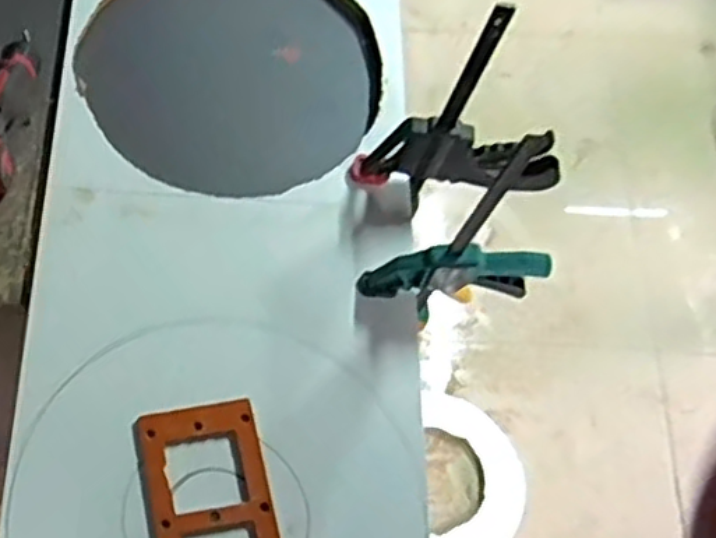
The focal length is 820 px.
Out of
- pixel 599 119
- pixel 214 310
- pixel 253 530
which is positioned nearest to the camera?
pixel 253 530

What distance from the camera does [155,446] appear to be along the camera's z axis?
28.86 inches

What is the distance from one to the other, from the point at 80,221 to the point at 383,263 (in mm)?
317

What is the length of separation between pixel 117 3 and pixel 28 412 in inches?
20.70

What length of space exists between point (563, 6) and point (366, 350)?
1469mm

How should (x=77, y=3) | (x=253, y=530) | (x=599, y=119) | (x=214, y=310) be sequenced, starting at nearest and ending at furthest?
(x=253, y=530), (x=214, y=310), (x=77, y=3), (x=599, y=119)

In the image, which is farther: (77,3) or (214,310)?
(77,3)

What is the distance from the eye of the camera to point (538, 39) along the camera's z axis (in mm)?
1959

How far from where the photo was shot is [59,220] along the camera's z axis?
82.9cm

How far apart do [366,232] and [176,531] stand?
1.209ft

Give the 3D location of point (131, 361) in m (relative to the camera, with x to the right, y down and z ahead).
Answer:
(-0.216, 0.088, 0.755)

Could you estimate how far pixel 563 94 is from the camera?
6.349 feet

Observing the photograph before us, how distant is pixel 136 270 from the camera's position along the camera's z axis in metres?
0.805

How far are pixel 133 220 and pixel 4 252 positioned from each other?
141 mm

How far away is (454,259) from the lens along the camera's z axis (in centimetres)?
81.1

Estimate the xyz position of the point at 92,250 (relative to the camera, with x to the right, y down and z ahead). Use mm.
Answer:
(-274, -20, 813)

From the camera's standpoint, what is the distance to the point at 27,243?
2.678 feet

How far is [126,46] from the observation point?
963 millimetres

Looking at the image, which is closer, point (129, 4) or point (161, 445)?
point (161, 445)

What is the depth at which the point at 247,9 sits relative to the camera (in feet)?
3.285

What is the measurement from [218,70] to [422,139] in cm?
28.4

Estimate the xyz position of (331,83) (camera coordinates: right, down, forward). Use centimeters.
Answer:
(-3.8, -21.3, 98.6)
